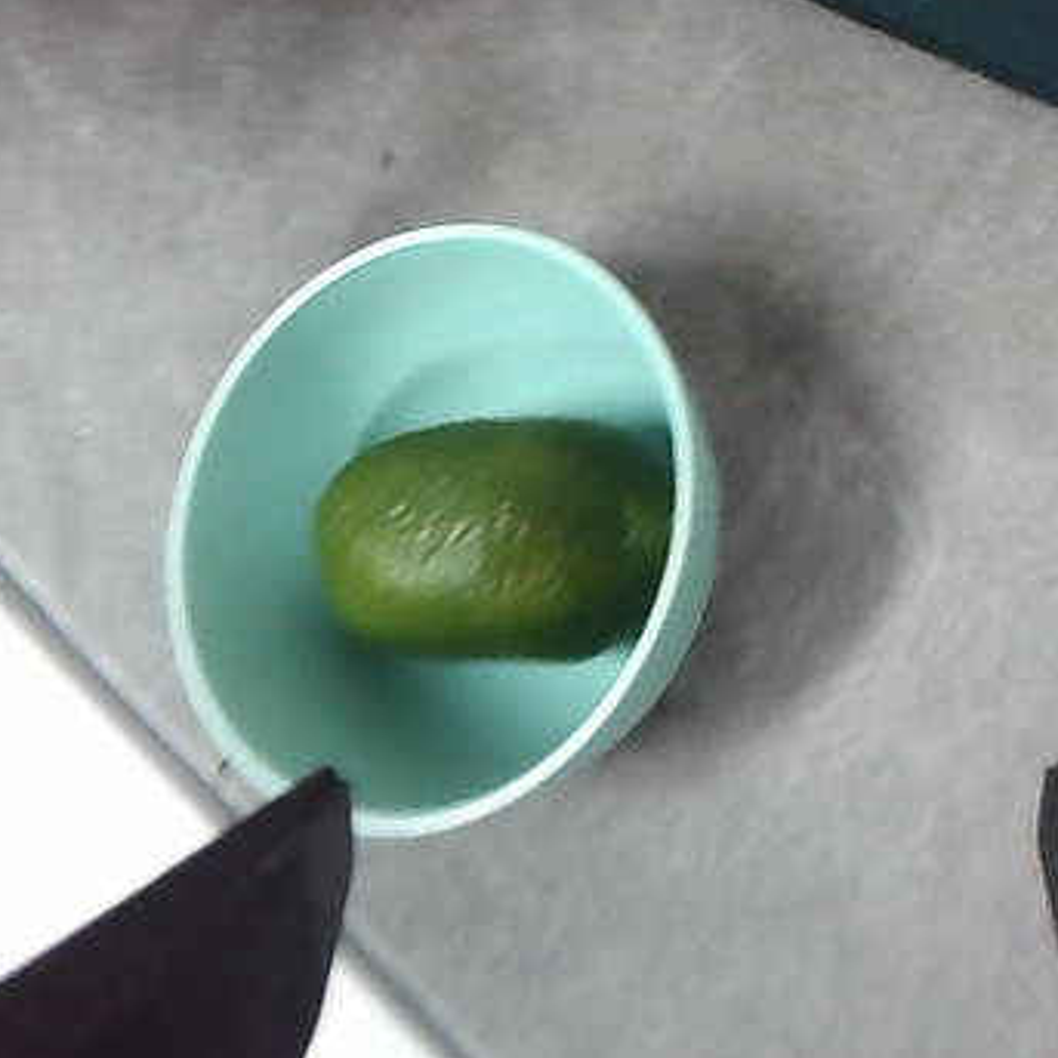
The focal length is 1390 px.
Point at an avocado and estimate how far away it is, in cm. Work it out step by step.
Pixel: (495, 538)
Edge pixels: (490, 659), (495, 422)
Span in the image = sqrt((495 - 490)^2 + (659 - 422)^2) = 237 px
Actual span ≈ 4.7 cm
Distance from the camera = focal length * actual span / span in the image = 1390 * 4.7 / 237 = 27.6 cm
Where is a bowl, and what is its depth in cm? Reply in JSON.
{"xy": [263, 624], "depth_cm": 29.3}
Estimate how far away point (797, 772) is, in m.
0.287
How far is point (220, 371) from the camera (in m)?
0.375
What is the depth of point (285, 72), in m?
0.389
